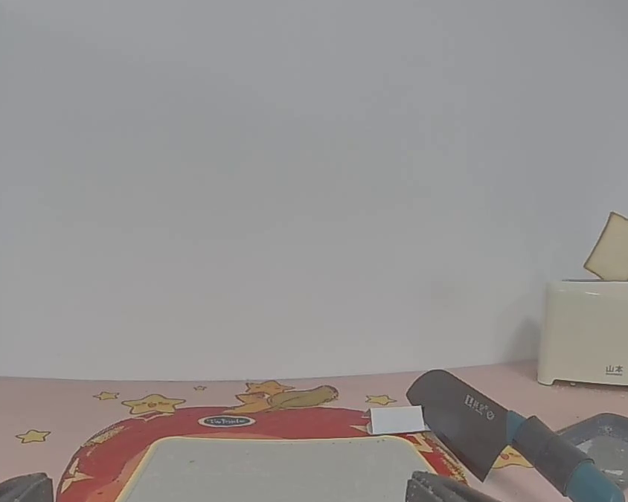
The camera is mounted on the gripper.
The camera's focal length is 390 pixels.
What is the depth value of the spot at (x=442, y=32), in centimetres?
73.8 cm.
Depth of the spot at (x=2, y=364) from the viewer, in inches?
19.6 in.
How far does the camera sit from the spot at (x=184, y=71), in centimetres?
61.4 cm.
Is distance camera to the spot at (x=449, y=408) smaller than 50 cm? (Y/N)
Y.
